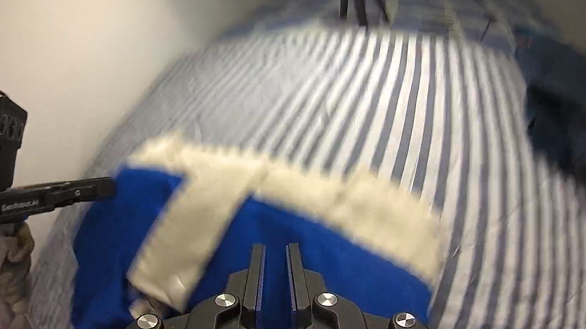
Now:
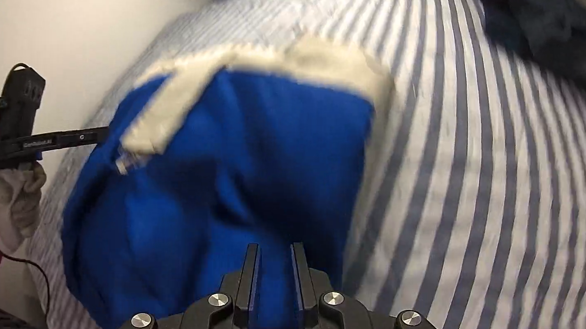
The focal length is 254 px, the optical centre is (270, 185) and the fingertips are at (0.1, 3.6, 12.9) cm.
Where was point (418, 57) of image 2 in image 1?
[462, 176]
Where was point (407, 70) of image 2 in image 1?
[452, 198]
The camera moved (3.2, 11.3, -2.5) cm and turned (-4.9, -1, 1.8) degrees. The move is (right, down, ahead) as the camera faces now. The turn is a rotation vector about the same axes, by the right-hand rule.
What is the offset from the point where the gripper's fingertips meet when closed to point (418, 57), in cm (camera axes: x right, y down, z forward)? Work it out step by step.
Same point in image 1: (462, 176)
Lens distortion: too large to triangulate
Estimated depth ~ 22.0 cm
Right of the camera ~ 16.3 cm
Down from the camera ~ -14.3 cm
From the fingertips = (right, down, depth) - fingertips = (16.3, -14.3, 22.0) - (0.1, 3.6, 12.9) = (16.2, -17.9, 9.1) cm
Between the fingers? no
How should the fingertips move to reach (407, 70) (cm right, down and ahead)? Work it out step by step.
Same point in image 1: (452, 198)
Lens distortion: too large to triangulate
Estimated depth ~ 21.5 cm
Right of the camera ~ 14.1 cm
Down from the camera ~ -12.0 cm
From the fingertips = (right, down, depth) - fingertips = (14.1, -12.0, 21.5) - (0.1, 3.6, 12.9) = (14.0, -15.6, 8.6) cm
Between the fingers? no
